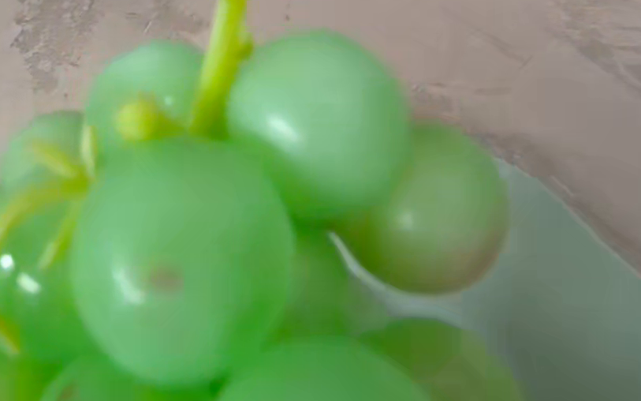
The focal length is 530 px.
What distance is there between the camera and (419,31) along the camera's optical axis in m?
0.300

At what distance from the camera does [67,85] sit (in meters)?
0.329

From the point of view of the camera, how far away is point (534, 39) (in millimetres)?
287

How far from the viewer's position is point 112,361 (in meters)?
0.069

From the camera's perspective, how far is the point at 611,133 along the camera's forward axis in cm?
26.4

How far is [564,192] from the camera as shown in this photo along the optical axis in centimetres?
25.6

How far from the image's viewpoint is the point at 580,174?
10.18 inches

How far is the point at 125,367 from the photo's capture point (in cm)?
6.4

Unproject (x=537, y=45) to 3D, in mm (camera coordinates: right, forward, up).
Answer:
(104, 285, 74)

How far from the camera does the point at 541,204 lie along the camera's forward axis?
0.190 m
